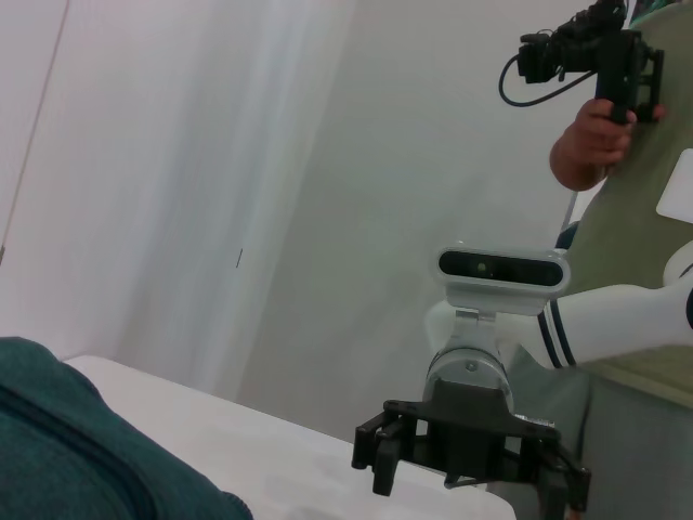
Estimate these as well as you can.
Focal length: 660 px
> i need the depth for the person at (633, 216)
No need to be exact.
About 90 cm from the camera.
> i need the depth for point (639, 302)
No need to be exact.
About 60 cm from the camera.
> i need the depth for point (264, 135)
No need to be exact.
About 126 cm from the camera.
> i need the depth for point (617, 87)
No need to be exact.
About 80 cm from the camera.
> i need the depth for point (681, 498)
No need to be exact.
About 80 cm from the camera.
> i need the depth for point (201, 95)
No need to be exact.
About 94 cm from the camera.
